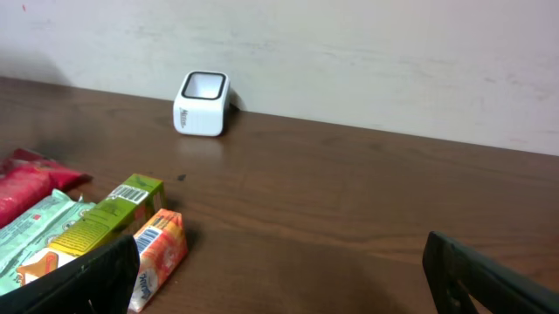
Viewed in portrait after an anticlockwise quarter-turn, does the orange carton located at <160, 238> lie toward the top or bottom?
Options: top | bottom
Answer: bottom
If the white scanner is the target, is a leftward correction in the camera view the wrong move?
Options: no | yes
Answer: no
